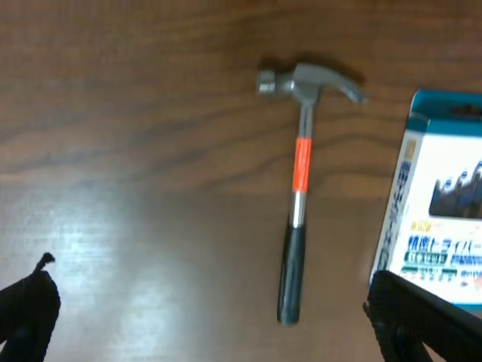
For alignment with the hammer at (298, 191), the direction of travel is right.
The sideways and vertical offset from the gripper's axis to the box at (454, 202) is 15.5 cm to the right and 2.7 cm down.
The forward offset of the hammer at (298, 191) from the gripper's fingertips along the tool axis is 11.8 cm.
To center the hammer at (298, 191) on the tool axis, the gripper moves 5.7 cm to the right and 2.4 cm down.
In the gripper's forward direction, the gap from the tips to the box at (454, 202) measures 11.0 cm.
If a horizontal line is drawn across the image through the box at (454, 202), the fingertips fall below it.
